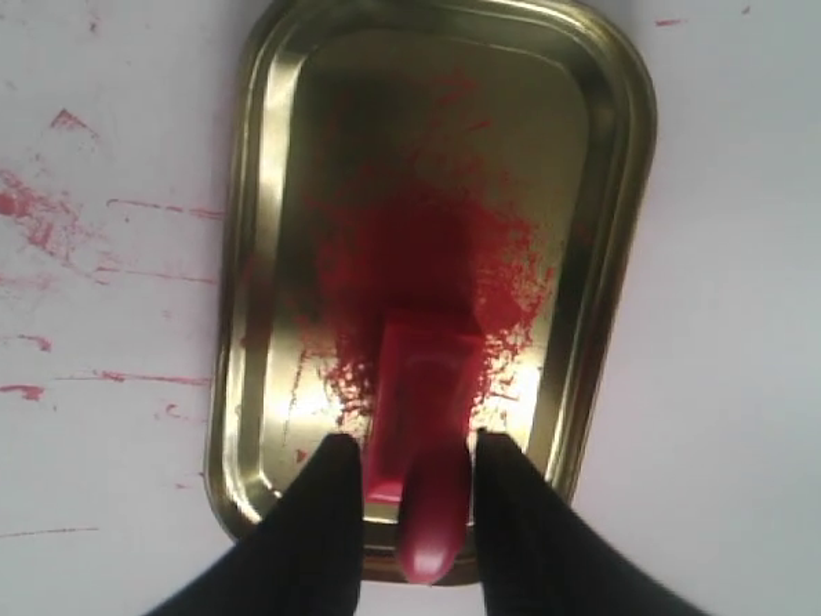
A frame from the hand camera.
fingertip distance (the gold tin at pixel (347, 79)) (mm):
81
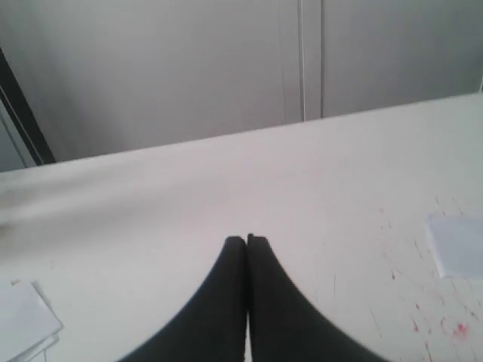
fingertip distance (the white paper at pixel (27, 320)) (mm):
431
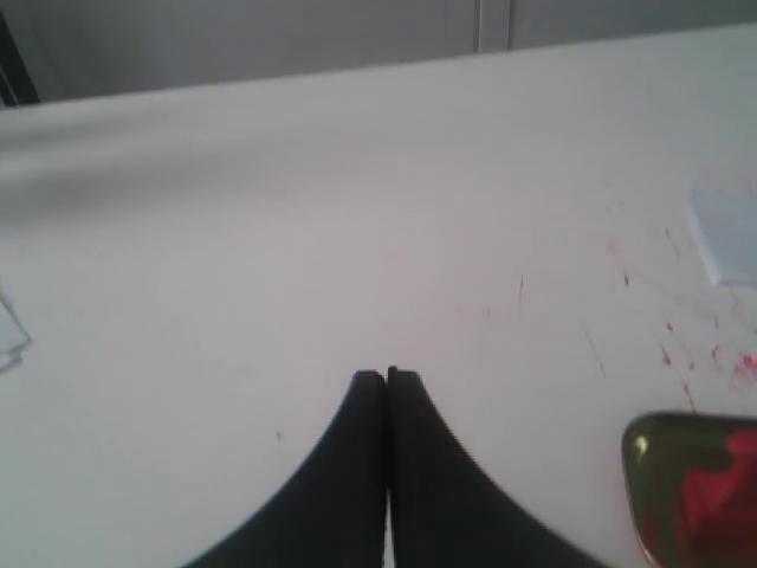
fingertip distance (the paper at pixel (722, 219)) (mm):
387
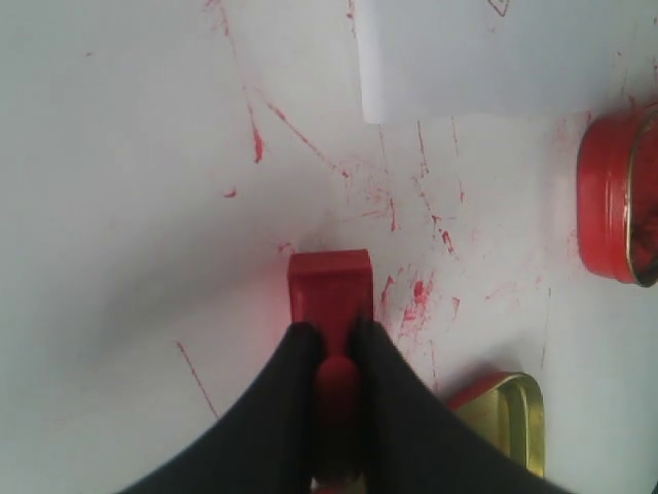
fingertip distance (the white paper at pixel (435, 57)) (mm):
103
